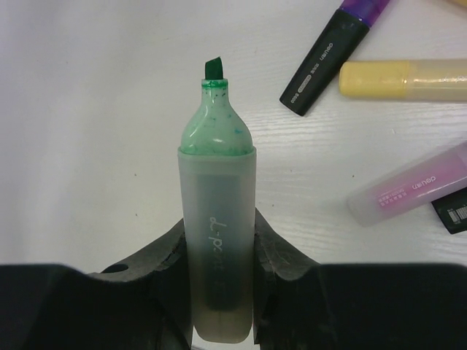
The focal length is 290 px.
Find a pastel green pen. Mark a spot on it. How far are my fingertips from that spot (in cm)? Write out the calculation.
Where the fingertips would meet: at (224, 214), depth ≈ 14.9 cm
Pastel green pen: at (216, 151), depth ≈ 8.6 cm
Forward = object depth - fingertip depth = 8.6 - 14.9 = -6.3 cm
Right of the fingertips ≈ 0.0 cm
Down from the fingertips ≈ -2.7 cm
Total distance = √(forward² + right² + down²) = √((-6.3)² + 0.0² + (-2.7)²) = 6.9 cm
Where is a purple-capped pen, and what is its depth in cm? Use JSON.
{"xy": [351, 23], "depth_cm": 19.2}
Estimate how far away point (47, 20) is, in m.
0.36
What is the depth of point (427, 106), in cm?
18.9
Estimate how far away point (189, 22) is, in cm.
26.8
